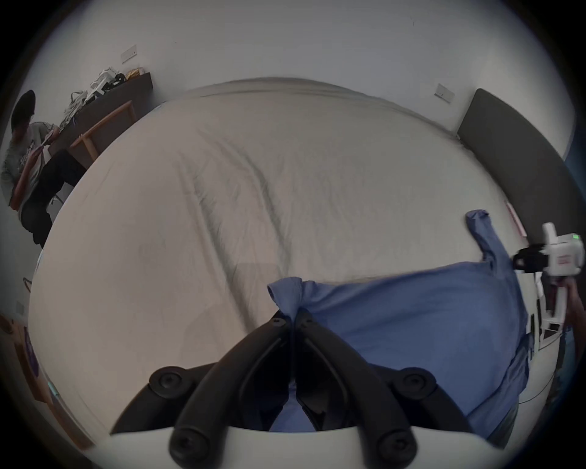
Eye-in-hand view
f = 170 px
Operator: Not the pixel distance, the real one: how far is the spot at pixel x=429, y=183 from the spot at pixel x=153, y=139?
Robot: 72.9 centimetres
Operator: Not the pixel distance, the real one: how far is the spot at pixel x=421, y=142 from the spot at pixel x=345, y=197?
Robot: 50.4 centimetres
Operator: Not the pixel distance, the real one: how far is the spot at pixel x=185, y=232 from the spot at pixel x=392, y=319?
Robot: 26.7 centimetres
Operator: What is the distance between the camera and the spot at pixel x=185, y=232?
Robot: 19.4 centimetres
